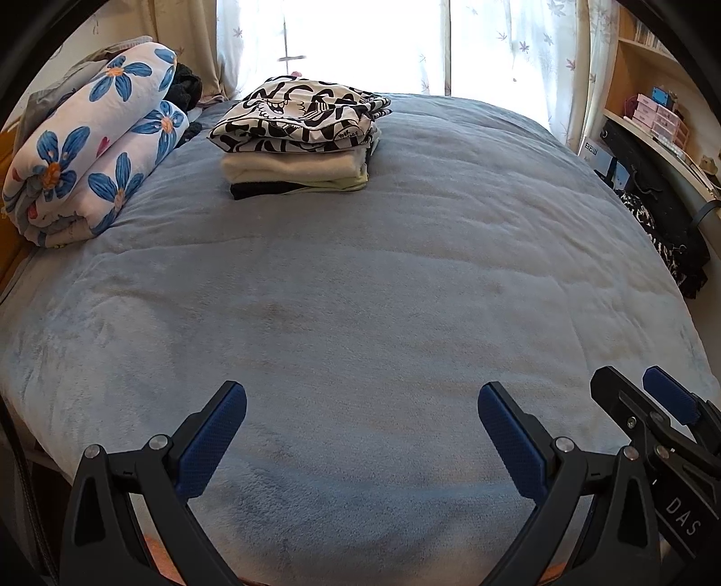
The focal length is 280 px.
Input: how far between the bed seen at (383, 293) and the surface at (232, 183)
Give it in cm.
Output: roughly 38 centimeters
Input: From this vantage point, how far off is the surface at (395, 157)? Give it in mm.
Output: roughly 552 millimeters
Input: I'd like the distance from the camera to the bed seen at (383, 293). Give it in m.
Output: roughly 0.34 meters
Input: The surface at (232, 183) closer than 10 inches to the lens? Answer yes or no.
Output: no
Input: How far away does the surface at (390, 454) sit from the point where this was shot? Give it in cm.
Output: roughly 23 centimeters
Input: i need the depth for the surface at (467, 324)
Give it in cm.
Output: roughly 31 centimeters
